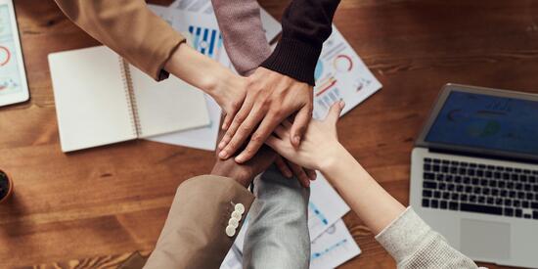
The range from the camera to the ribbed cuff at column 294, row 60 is 155 cm.
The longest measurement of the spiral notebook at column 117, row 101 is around 29 cm.
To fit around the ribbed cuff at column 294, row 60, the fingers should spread 8 cm.
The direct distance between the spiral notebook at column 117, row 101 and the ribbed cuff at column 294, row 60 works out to 36 cm.
